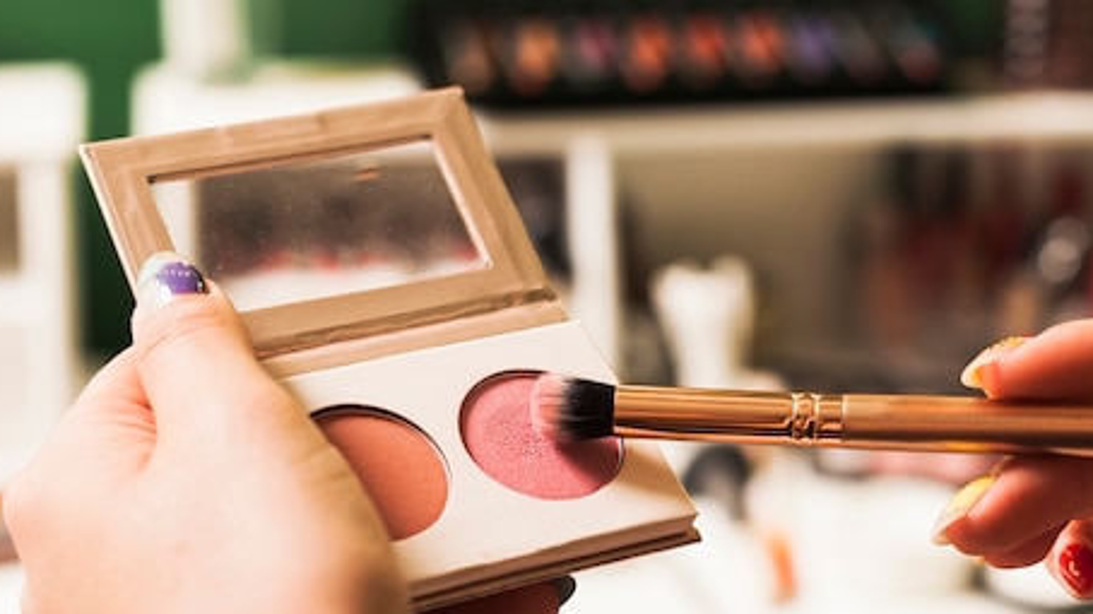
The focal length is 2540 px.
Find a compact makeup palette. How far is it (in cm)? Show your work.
Pixel: (403, 331)
Edge pixels: (215, 128), (615, 557)
Span in the image = sqrt((615 - 215)^2 + (557 - 128)^2) = 587 px
True span: about 10.7 cm
Depth = focal length * true span / span in the image = 2540 * 10.7 / 587 = 46.3 cm
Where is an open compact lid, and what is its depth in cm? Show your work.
Pixel: (335, 225)
Edge pixels: (95, 186), (542, 268)
Span in the image = sqrt((542 - 95)^2 + (268 - 186)^2) = 454 px
True span: about 8.5 cm
Depth = focal length * true span / span in the image = 2540 * 8.5 / 454 = 47.6 cm
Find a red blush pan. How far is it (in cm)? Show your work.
Pixel: (528, 446)
Edge pixels: (463, 405), (605, 485)
Span in the image = sqrt((605 - 463)^2 + (485 - 405)^2) = 163 px
True span: about 2.9 cm
Depth = focal length * true span / span in the image = 2540 * 2.9 / 163 = 45.2 cm
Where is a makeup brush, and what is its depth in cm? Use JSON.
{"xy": [867, 422], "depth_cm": 43.3}
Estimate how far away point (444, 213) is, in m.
0.490
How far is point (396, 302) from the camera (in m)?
0.468
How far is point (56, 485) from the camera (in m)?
0.416
